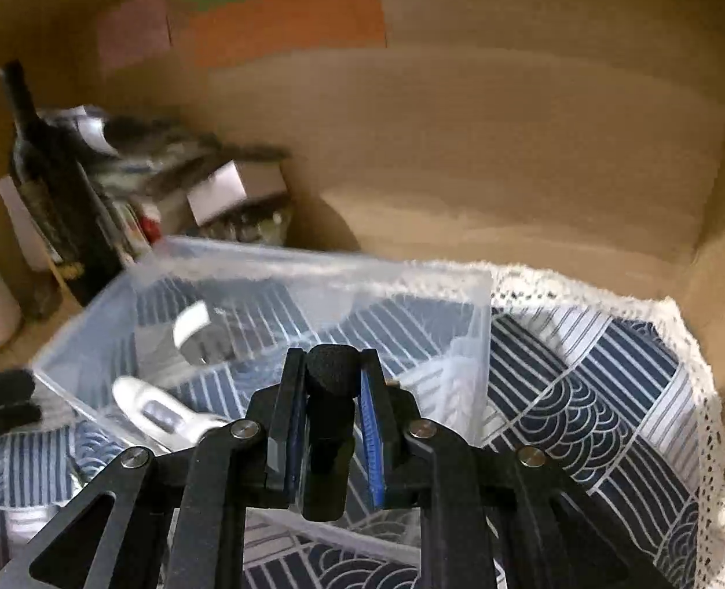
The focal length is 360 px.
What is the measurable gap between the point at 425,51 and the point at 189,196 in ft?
0.824

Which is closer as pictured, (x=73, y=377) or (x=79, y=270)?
(x=73, y=377)

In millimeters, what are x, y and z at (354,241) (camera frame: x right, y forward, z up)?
(-9, 373, 55)

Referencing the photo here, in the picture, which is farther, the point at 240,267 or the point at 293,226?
the point at 293,226

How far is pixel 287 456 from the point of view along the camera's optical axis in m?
0.071

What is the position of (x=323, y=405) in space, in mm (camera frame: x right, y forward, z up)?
(-12, 107, -34)

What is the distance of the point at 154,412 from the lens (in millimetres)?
197

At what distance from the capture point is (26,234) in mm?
306

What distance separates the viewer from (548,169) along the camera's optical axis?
0.258m

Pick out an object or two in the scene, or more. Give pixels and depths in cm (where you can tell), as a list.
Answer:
- white plug [191,322]: 23.7 cm
- clear bin [315,291]
- dark bottle [48,180]: 22.5 cm
- clear box [280,267]

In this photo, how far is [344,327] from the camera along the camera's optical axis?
279 mm

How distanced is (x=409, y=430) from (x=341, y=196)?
29.4 centimetres

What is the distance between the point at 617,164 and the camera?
0.747 ft

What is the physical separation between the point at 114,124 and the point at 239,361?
0.250 m

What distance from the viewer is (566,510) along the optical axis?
5.4 centimetres

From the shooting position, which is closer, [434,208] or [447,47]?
[447,47]

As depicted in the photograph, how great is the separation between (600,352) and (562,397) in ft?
0.169

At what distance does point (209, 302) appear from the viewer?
1.004ft
